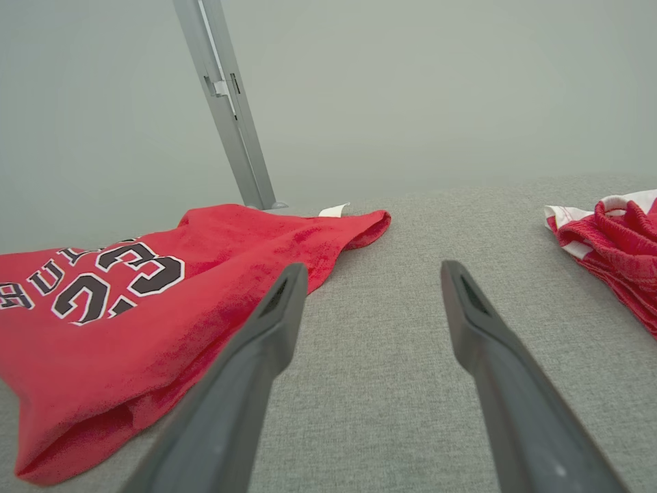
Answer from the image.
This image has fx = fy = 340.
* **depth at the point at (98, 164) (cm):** 74.8
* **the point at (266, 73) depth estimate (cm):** 62.0
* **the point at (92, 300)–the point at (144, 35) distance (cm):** 54.1
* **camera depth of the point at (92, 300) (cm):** 28.4
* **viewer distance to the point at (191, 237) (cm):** 32.8
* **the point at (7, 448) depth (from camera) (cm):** 20.8
